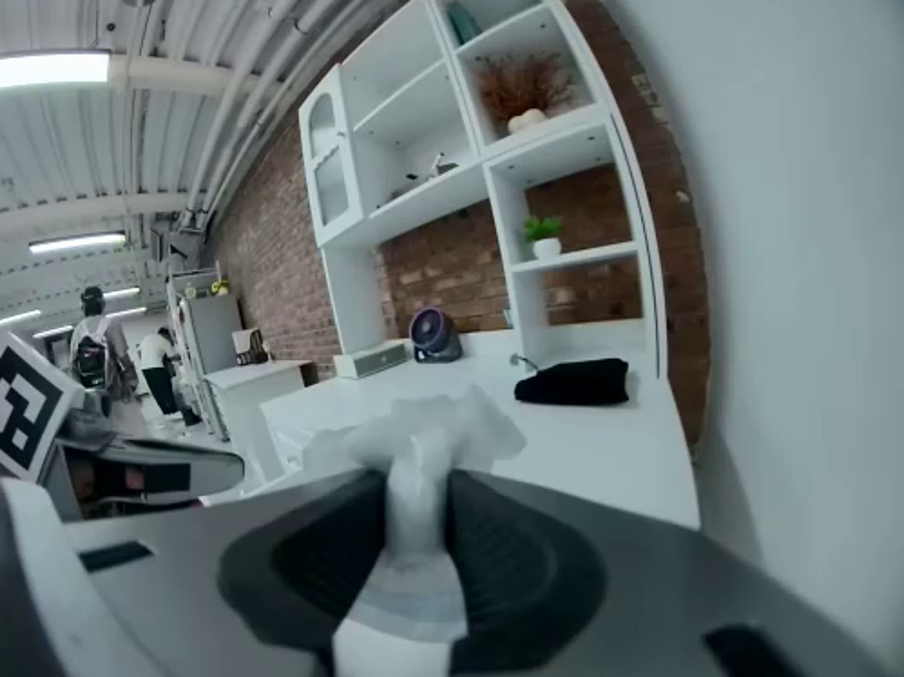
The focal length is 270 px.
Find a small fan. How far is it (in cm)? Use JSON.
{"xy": [435, 337], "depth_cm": 88.7}
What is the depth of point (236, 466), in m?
0.176
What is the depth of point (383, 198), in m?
0.872
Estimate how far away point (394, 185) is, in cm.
91.1
